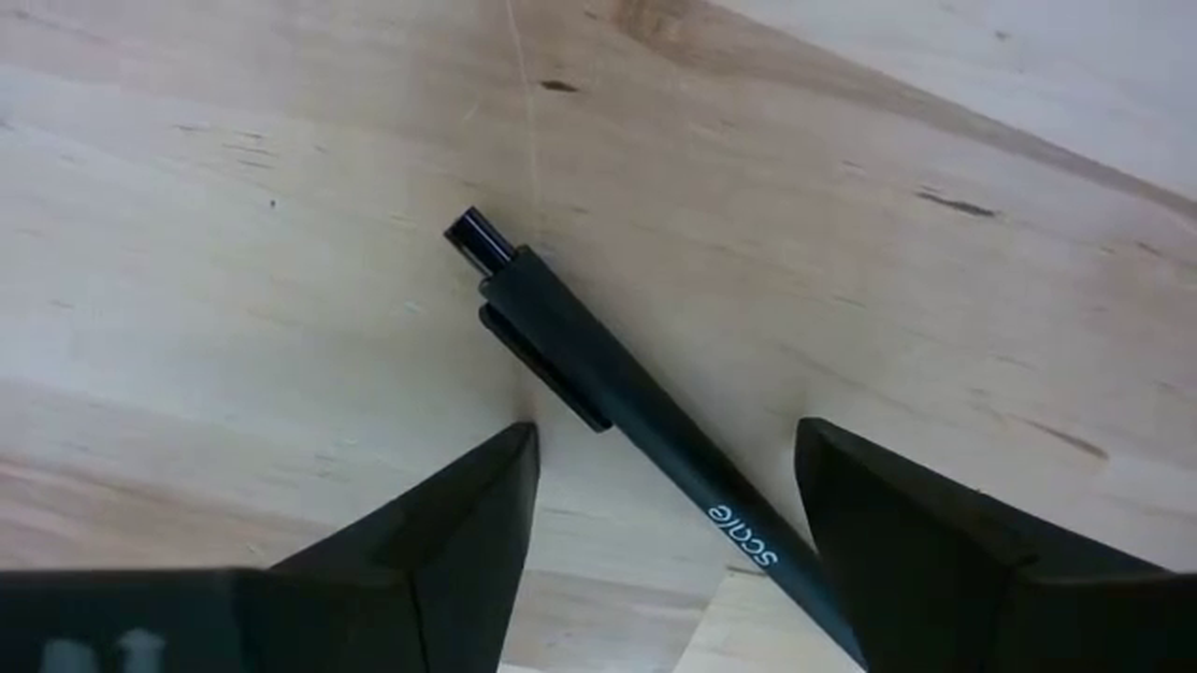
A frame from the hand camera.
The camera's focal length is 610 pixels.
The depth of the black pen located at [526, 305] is 88 millimetres.
